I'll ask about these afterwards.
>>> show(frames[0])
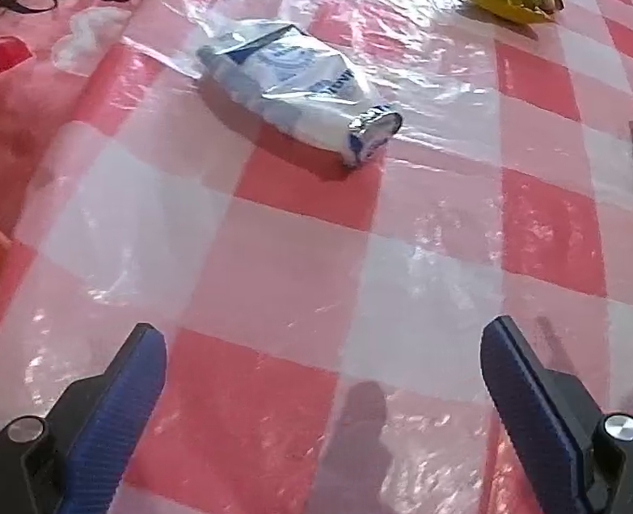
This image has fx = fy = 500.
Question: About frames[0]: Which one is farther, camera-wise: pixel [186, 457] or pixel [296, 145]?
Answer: pixel [296, 145]

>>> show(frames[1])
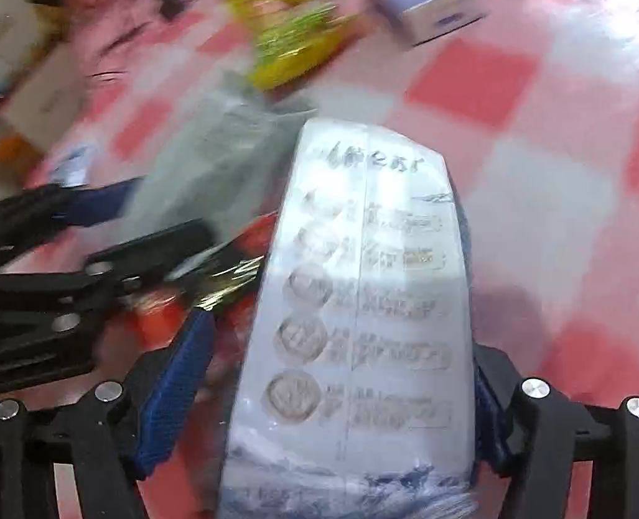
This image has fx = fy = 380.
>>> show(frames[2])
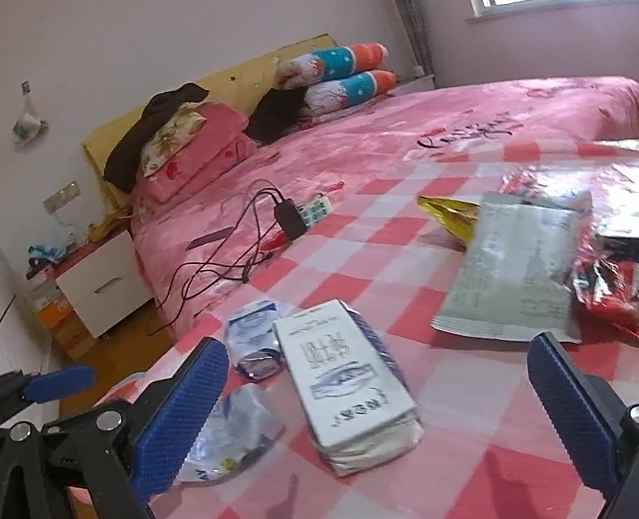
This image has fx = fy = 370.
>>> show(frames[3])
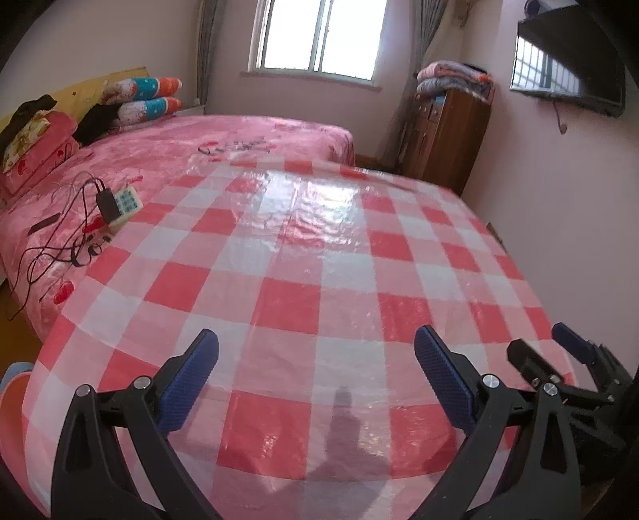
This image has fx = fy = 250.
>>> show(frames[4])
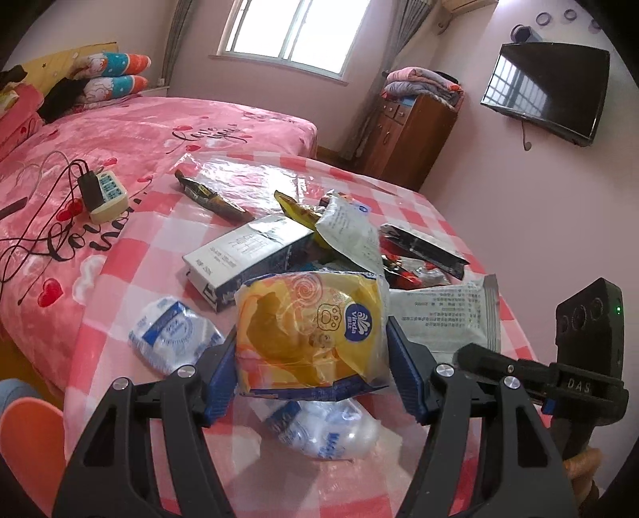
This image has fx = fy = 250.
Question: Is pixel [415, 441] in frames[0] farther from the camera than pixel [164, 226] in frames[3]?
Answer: no

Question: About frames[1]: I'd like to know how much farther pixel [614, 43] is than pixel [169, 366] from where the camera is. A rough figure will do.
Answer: around 49 millimetres

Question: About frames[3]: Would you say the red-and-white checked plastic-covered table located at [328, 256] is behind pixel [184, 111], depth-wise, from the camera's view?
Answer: no

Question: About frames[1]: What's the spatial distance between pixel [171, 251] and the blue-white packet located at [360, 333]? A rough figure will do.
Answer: around 83 millimetres

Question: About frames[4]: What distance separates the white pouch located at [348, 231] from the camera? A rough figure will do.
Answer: around 268 millimetres

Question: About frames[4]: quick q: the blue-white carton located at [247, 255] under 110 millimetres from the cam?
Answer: no

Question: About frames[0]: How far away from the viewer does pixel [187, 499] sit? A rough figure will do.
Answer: around 133 millimetres

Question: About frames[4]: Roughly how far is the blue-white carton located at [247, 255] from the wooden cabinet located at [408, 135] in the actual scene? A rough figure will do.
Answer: around 1513 millimetres

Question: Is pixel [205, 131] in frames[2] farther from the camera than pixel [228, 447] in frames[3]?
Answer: yes

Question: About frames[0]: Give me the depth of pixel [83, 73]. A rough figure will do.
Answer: around 330 millimetres

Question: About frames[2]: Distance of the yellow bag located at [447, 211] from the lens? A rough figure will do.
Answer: around 324 millimetres

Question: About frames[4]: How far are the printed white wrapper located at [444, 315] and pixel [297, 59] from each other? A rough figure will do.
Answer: around 2840 millimetres

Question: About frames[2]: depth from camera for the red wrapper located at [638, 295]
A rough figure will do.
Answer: around 163 millimetres

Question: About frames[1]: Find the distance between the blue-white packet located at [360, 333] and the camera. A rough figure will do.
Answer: around 85 millimetres

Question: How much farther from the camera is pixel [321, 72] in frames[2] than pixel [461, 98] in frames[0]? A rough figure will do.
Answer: 1736 millimetres

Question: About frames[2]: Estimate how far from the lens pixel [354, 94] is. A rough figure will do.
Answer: around 2090 millimetres

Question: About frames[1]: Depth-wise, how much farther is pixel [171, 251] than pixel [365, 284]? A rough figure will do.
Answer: around 43 millimetres

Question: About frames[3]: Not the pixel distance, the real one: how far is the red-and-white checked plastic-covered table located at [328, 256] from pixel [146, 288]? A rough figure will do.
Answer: around 194 millimetres

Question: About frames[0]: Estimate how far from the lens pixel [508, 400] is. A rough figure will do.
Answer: around 100 millimetres

